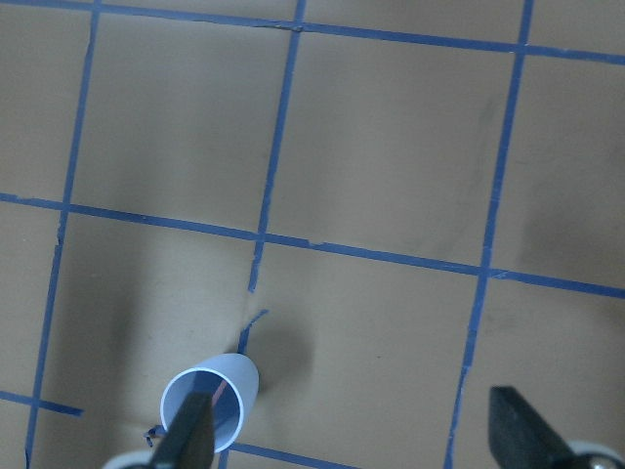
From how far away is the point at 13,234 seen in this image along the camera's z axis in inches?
21.46

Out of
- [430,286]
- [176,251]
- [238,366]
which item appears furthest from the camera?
[176,251]

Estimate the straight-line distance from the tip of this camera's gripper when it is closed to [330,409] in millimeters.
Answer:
366

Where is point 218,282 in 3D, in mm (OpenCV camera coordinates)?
(-114, 59, 514)

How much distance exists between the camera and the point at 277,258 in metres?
0.506

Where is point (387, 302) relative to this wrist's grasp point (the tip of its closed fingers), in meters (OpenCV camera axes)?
(0.064, 0.017, 0.332)

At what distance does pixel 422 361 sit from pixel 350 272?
12.3cm

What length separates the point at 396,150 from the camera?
49.1 cm

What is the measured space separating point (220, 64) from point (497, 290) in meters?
0.395

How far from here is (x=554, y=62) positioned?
0.472 meters

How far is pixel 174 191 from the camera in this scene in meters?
0.521

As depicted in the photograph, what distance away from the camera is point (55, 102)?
21.21 inches

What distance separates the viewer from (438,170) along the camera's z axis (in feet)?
1.594

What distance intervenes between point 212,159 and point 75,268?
21.0 centimetres

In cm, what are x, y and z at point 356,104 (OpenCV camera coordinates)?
(4.2, -14.0, 49.6)

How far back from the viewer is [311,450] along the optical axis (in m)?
0.501

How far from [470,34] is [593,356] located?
0.362 m

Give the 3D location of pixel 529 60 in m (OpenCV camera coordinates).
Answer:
(0.223, -0.181, 0.475)

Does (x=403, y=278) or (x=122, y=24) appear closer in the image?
(x=403, y=278)

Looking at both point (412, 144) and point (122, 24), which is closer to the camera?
point (412, 144)

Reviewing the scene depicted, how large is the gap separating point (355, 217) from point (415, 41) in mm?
201

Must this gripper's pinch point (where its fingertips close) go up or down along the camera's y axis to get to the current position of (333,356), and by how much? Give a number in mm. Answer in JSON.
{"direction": "down", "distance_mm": 78}

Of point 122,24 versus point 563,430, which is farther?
point 122,24

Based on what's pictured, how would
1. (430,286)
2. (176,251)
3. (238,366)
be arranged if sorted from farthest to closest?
(176,251), (430,286), (238,366)

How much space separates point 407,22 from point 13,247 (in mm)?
531

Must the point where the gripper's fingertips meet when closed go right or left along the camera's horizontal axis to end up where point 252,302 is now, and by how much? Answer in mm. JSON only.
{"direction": "left", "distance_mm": 85}

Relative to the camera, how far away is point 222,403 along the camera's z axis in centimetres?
49.6
